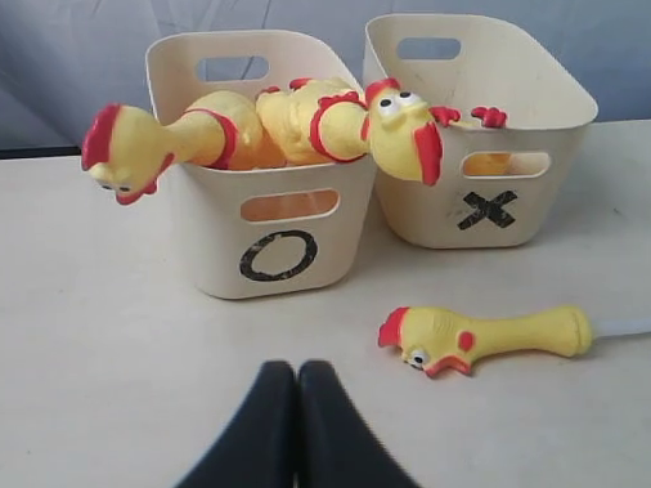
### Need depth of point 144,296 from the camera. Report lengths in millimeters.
538 mm

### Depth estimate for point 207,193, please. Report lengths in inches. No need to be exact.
18 in

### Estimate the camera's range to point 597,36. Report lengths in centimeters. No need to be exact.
90 cm

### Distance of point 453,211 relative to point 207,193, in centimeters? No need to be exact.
24 cm

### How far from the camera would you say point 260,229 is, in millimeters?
485 mm

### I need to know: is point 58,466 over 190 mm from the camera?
yes

